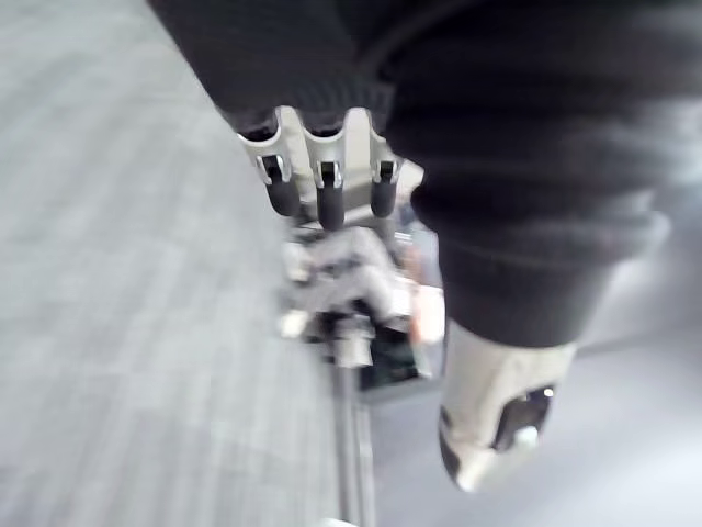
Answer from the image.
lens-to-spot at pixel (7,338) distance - 9.4 inches
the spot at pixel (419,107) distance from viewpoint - 3.0 inches
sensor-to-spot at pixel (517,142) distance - 2.1 inches
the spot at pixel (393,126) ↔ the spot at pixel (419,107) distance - 0.5 inches
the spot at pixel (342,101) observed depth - 3.7 inches
